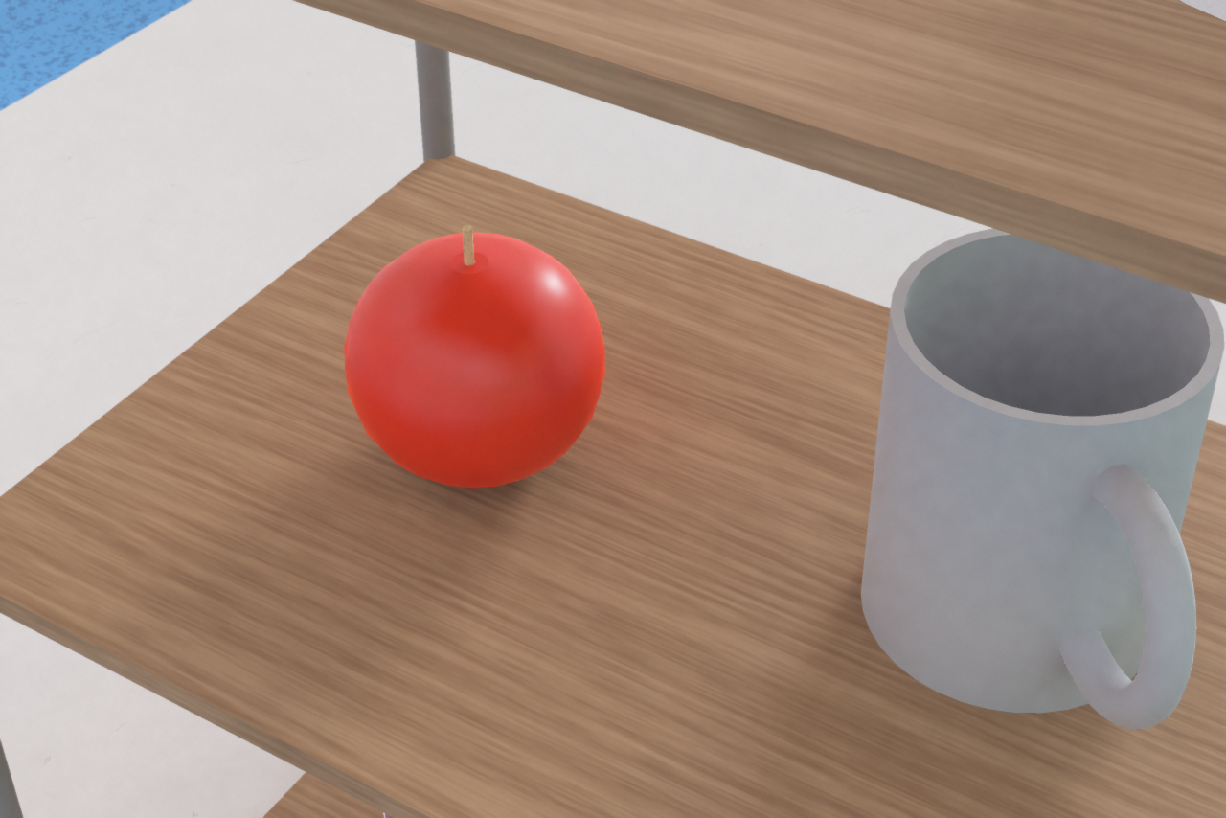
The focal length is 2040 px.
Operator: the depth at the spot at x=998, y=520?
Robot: 430 millimeters
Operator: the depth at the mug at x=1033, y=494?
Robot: 423 millimeters
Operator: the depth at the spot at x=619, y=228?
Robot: 613 millimeters
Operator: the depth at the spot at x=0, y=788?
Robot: 556 millimeters
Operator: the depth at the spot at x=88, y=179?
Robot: 1010 millimeters
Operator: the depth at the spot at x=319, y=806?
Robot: 699 millimeters
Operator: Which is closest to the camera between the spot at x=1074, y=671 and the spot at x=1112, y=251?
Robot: The spot at x=1112, y=251
